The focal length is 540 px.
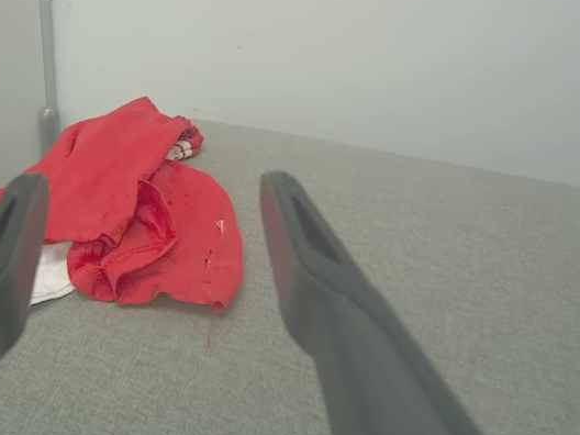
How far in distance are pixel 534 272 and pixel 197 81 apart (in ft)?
1.897

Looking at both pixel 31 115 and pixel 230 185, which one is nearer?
pixel 230 185

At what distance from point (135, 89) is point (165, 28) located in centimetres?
12.1

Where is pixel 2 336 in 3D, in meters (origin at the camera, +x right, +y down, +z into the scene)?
(-0.044, 0.019, 0.077)

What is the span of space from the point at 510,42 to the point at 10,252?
0.748 metres

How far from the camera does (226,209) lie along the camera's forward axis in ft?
1.325

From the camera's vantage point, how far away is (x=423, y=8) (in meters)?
0.717

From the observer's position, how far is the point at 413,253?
0.409 meters

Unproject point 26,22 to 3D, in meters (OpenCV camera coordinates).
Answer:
(-0.417, -0.311, 0.768)

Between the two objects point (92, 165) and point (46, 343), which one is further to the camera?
point (92, 165)

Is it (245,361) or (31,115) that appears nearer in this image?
(245,361)

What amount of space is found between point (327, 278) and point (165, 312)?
26.3cm

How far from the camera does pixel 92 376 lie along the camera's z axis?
0.283 m

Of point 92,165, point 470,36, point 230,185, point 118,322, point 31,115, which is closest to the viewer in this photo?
point 118,322

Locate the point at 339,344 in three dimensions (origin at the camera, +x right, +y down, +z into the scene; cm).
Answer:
(0.6, 1.6, 7.5)

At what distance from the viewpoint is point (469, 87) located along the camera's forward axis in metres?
0.751

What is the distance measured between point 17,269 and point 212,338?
0.799 ft

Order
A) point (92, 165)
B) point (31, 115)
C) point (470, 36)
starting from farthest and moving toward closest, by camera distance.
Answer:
point (31, 115)
point (470, 36)
point (92, 165)

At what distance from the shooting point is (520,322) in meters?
0.361

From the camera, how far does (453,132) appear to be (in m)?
0.784

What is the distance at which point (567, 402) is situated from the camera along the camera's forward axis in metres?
0.315

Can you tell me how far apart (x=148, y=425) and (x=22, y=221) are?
212mm

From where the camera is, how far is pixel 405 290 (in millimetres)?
372
